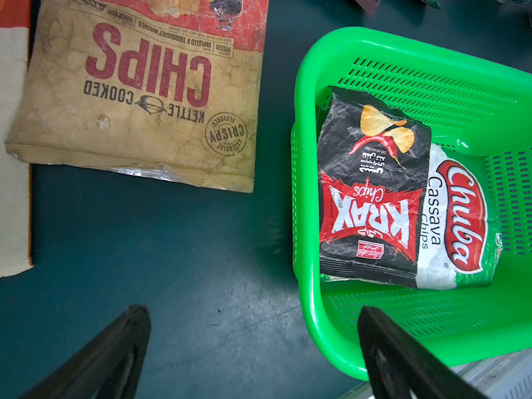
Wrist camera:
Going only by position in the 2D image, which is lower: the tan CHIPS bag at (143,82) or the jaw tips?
the jaw tips
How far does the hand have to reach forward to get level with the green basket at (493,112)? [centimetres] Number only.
21
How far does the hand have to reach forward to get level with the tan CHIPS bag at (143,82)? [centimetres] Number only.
17
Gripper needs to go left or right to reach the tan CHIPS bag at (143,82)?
left
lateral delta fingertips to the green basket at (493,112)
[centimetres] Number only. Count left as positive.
-28
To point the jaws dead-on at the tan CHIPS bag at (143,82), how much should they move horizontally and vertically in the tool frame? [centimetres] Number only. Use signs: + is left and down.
[11, -8]
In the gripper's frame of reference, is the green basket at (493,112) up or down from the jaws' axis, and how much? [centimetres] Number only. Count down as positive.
-5
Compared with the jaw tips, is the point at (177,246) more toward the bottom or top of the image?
top
